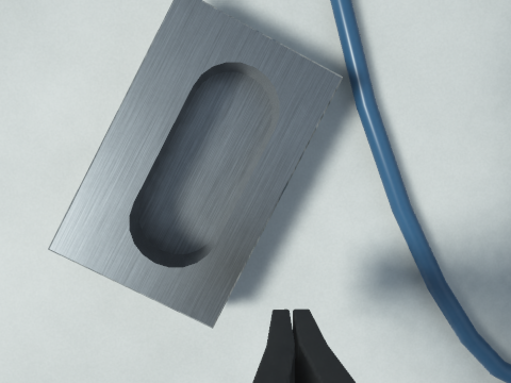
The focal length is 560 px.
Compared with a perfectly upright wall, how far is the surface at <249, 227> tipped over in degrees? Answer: 90°
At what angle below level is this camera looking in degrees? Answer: 84°
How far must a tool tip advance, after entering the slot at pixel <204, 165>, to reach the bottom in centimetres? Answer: 2.0cm
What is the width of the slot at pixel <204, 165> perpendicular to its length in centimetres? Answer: 2.6cm
